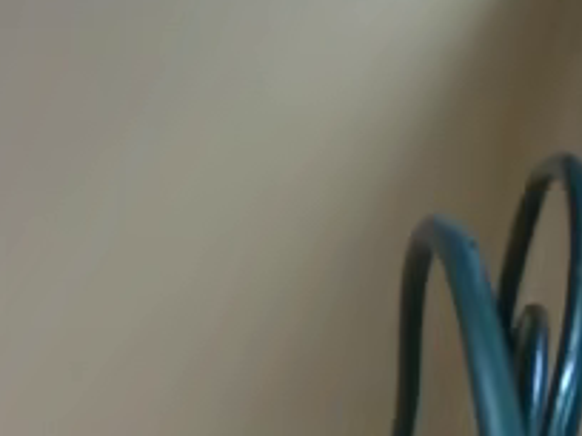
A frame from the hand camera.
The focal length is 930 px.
- The beige wall at (x=44, y=118): more than 30 centimeters from the lens or not? Return a boolean.
= True
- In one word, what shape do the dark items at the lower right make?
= Loops
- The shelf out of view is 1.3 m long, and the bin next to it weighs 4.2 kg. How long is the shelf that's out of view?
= The shelf is 1.3 m long.
- Distance, pixel (x=397, y=292) to the beige wall at (x=44, y=118)? Use centimetres. Digits only.
= 42.4
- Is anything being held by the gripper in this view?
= No held object can be seen in this view.
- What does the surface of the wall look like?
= It looks plain and smooth, with no clear pattern on it.
